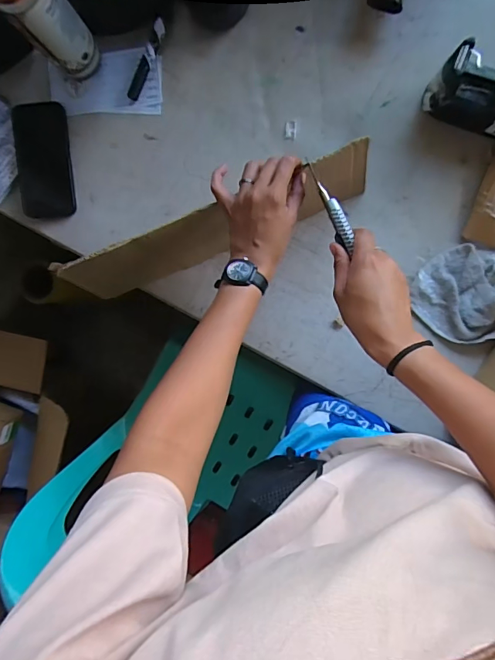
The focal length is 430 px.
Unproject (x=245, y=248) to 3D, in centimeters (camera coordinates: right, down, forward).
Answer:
(-0.2, -9.1, 48.1)

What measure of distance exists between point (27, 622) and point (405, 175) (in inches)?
25.36

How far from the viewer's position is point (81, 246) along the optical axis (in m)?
0.677

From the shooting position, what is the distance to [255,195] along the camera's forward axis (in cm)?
47.0

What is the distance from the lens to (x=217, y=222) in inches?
21.81

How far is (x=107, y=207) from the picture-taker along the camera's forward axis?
67.7 cm

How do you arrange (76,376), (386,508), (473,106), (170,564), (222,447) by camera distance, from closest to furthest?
(170,564)
(386,508)
(473,106)
(222,447)
(76,376)

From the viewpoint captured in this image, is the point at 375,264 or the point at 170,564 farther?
the point at 375,264

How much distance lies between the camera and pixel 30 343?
103.3 centimetres

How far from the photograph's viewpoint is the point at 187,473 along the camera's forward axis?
0.362 meters

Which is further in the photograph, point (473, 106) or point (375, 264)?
point (473, 106)

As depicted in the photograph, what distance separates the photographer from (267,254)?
0.482 m

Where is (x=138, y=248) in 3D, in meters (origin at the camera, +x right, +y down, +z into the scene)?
(-0.143, -0.107, 0.563)

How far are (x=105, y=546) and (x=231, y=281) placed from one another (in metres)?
0.290

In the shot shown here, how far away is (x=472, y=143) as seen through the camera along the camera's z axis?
0.601m

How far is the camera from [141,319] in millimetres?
1499

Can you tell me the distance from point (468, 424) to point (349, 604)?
21.9 cm

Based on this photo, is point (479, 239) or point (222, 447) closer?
point (479, 239)

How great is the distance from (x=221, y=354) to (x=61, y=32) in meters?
0.507

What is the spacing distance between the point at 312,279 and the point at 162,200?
10.29 inches

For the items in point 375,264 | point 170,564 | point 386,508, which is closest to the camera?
point 170,564

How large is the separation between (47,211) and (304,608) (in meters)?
0.673

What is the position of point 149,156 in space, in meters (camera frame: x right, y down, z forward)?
(-0.152, -0.269, 0.666)
